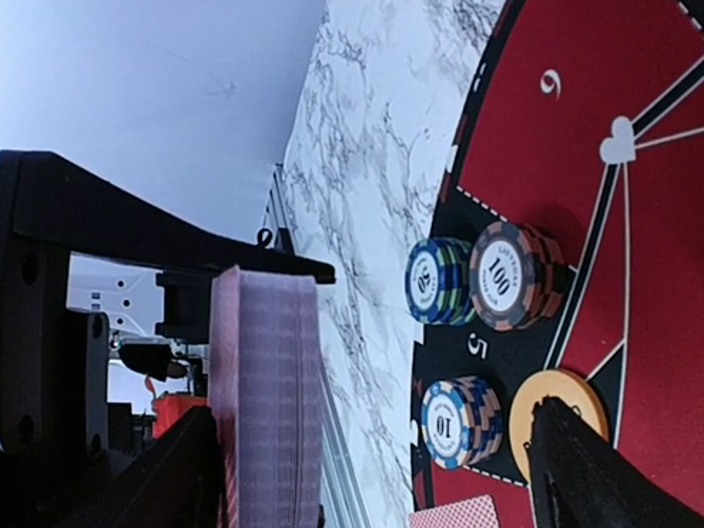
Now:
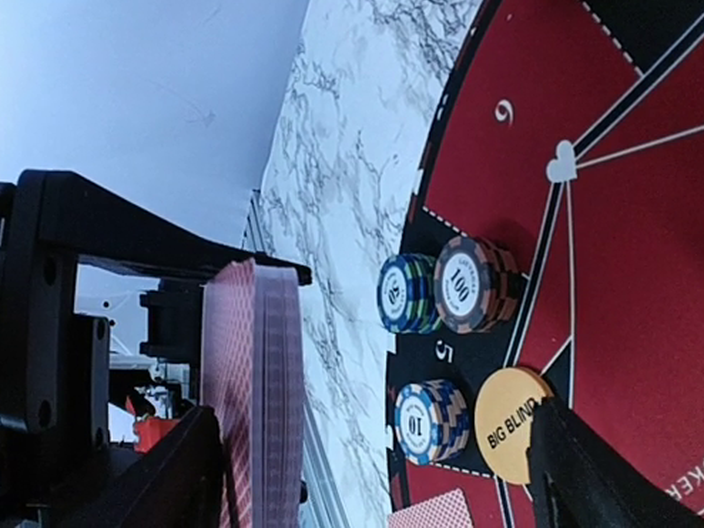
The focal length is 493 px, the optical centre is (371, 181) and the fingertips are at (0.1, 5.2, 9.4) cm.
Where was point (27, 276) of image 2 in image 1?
[1, 276]
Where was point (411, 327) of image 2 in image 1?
[442, 318]
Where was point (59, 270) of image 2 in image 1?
[42, 266]
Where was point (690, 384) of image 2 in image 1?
out of view
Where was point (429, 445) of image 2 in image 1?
[458, 449]
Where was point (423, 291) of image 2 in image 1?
[457, 280]
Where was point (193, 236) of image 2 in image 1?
[196, 229]
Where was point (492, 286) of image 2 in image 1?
[536, 279]
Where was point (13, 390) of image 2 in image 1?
out of view
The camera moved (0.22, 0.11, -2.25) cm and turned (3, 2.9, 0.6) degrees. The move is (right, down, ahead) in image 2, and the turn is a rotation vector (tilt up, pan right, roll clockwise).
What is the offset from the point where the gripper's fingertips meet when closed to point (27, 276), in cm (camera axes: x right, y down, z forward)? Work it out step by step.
In image 1: (1, 276)
Lens distortion: too large to triangulate
Estimated depth ~ 10.2 cm
Right of the camera ~ -8.7 cm
Down from the camera ~ 2.4 cm
Offset = (right, down, depth) - fingertips = (-8.7, 2.4, 10.2) - (0.1, 5.2, 9.4) = (-8.8, -2.8, 0.8) cm
If I closed now, would that point be between the fingertips? no
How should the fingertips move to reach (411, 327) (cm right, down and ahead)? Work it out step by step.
In image 1: (442, 318)
Lens distortion: small
With the camera's turn undone = (442, 318) rotated by (-3, -2.9, -0.6) degrees = (419, 345)
Parallax in y = 345 - 327 = 18 px
Pixels from centre = 345 - 181 = 164 px
Depth = (focal length * move down - pixels from centre * move ahead) / parallax = (493 * 0.11 - 164 * (-2.25)) / 18 = (54.23 - (-369)) / 18 = 423.23 / 18 = 23.5 cm
Right of the camera ~ 1.9 cm
Down from the camera ~ 7.2 cm
Offset = (right, down, depth) - fingertips = (1.9, 7.2, 23.5) - (0.1, 5.2, 9.4) = (1.8, 2.0, 14.1) cm
If I closed now, would that point be between the fingertips? no
